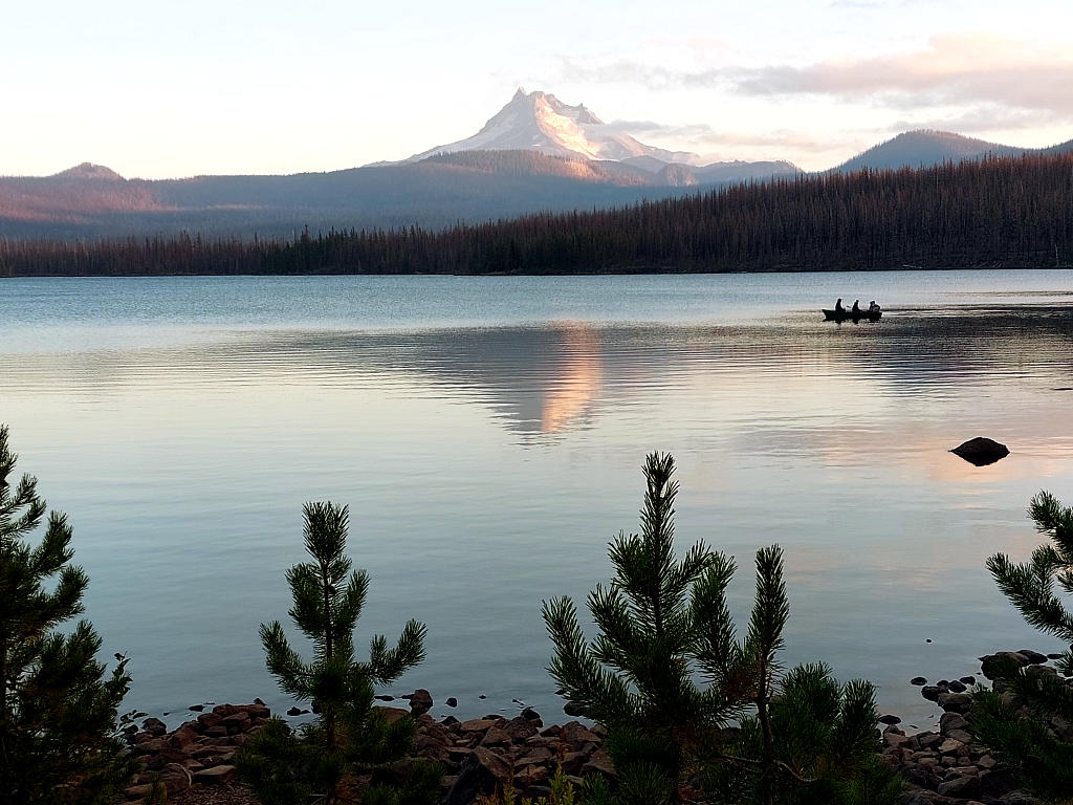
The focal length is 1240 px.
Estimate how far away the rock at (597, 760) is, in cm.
897.7
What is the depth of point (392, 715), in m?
10.605
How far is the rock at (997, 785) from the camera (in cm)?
873.4
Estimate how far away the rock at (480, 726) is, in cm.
1031.2
